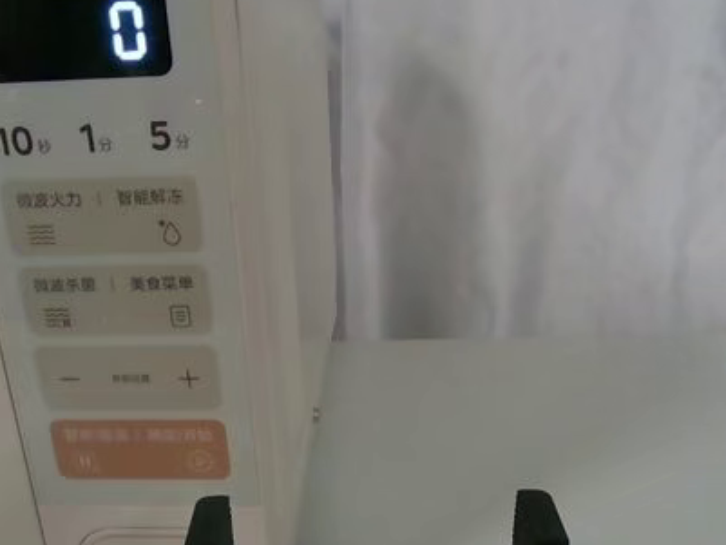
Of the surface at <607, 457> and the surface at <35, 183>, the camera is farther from the surface at <607, 457>.
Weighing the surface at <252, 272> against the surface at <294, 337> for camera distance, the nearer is the surface at <252, 272>.
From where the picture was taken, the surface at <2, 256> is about 208 mm away.
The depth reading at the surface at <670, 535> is 314 mm.
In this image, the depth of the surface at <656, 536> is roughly 313 mm.
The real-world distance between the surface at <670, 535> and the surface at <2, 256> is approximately 290 mm.
